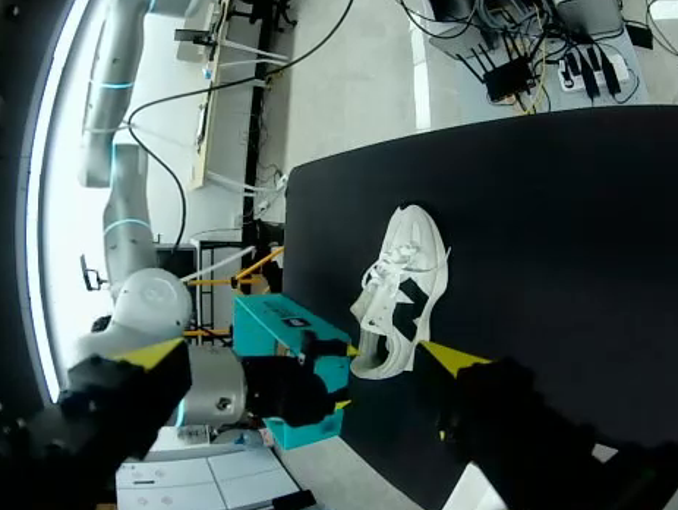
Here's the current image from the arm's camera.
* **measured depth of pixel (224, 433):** 3074 millimeters.
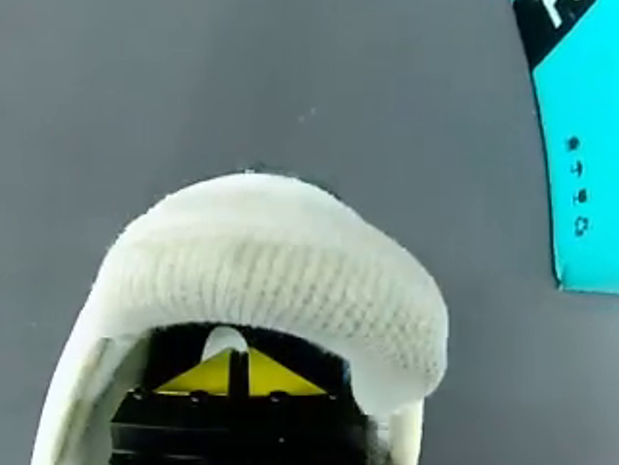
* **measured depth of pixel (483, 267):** 179 millimeters.
